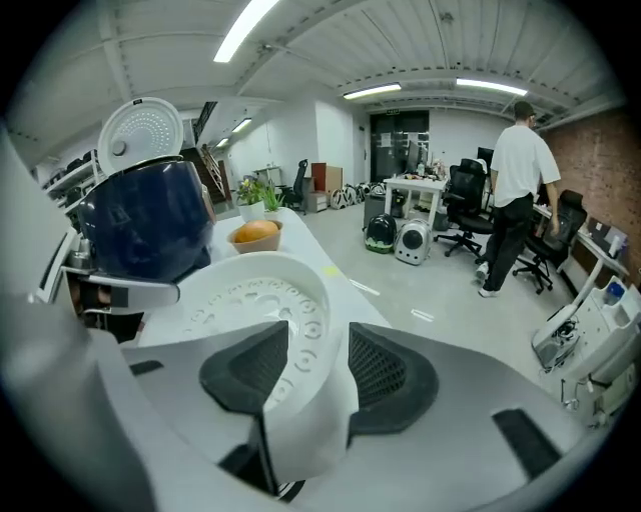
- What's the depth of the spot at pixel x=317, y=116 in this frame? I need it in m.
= 2.50
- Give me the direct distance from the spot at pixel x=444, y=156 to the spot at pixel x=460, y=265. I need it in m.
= 3.58
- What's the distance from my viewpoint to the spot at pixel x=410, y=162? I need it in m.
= 1.62
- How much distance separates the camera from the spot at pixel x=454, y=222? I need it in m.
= 1.36
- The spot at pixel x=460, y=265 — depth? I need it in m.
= 1.27
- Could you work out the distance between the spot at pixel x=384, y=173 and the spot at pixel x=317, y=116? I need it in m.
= 2.80
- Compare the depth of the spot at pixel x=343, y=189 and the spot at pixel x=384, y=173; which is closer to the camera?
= spot at pixel x=343, y=189
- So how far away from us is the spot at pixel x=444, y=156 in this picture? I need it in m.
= 2.92
